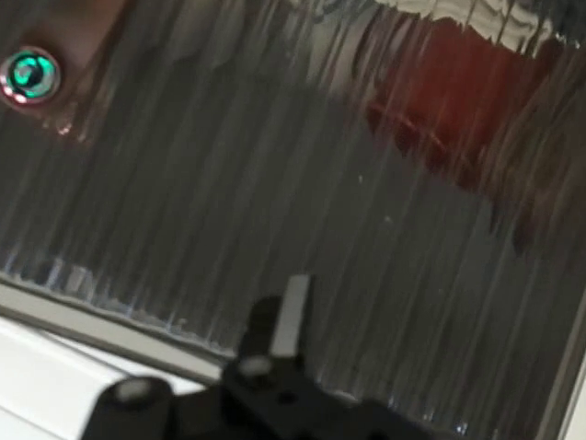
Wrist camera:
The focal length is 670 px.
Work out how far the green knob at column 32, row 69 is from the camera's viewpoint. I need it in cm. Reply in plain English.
About 29.4 cm from the camera.
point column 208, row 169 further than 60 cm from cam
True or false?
false
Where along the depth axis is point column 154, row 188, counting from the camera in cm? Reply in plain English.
Somewhere near 27.8 cm.
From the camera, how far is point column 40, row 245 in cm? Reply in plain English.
That's 27.7 cm.
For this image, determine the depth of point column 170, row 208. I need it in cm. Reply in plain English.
Somewhere near 27.7 cm.
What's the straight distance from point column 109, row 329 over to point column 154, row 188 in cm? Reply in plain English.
Around 5.8 cm.
